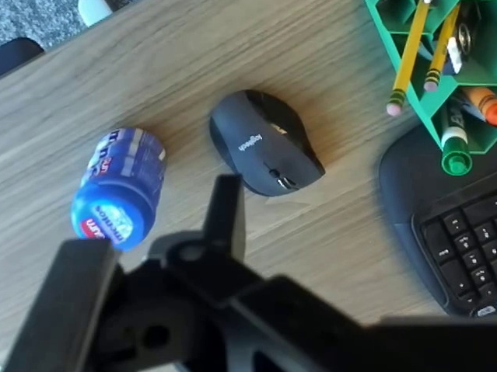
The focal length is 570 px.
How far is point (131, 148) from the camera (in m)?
0.428
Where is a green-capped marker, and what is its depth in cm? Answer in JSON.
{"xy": [456, 153], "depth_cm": 36.4}
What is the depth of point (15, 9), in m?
1.151
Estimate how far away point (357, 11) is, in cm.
43.5
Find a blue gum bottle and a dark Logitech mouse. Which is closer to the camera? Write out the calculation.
Blue gum bottle: at (120, 189), depth: about 38.3 cm
Dark Logitech mouse: at (260, 141), depth: about 43.9 cm
Compare the depths: 38.3 < 43.9
Closer to the camera: blue gum bottle
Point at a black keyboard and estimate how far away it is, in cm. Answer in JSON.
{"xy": [487, 259], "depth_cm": 49.4}
